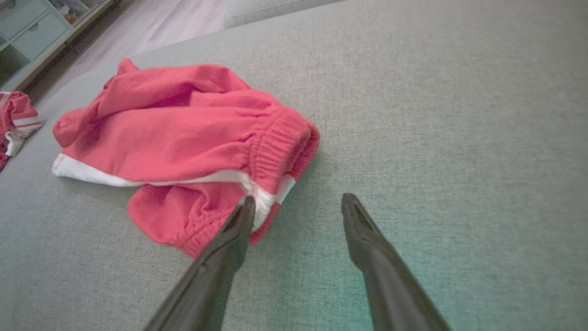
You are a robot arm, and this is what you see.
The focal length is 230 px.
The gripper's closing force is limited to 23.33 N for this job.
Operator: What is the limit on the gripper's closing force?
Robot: 23.33 N
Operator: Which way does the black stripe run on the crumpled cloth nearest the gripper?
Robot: The stripe is white, not black.
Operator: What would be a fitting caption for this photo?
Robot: A crumpled red garment lies on a grey fabric surface.
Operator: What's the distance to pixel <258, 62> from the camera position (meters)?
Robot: approx. 0.255 m
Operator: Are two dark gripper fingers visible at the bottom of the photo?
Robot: Yes, two dark fingers reach in from the bottom edge.
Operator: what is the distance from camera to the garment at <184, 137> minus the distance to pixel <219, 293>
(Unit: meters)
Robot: approx. 0.073 m
